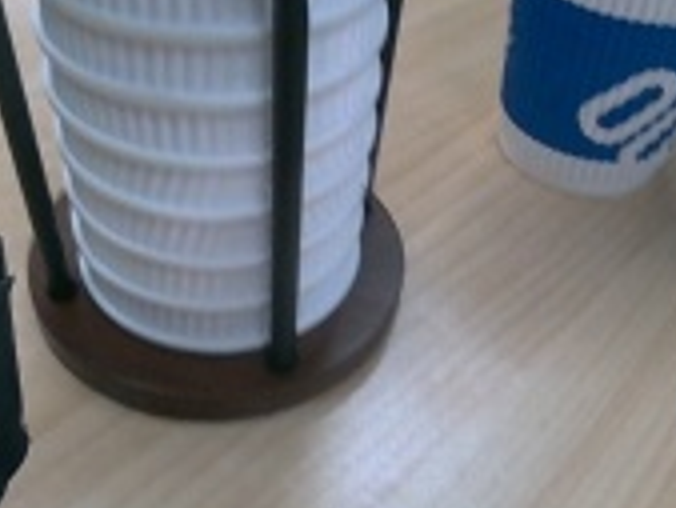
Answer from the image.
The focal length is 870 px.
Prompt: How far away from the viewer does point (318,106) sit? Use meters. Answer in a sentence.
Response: Point (318,106) has a depth from the camera of 0.182 metres.

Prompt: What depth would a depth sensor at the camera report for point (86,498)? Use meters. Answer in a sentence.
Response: The distance from the camera to point (86,498) is 0.202 metres.

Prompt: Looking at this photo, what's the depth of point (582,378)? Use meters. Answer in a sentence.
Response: In camera coordinates, point (582,378) has a depth of 0.241 metres.

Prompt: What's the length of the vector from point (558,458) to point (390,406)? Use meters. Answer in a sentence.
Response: A string stretched from point (558,458) to point (390,406) would measure 0.044 metres.

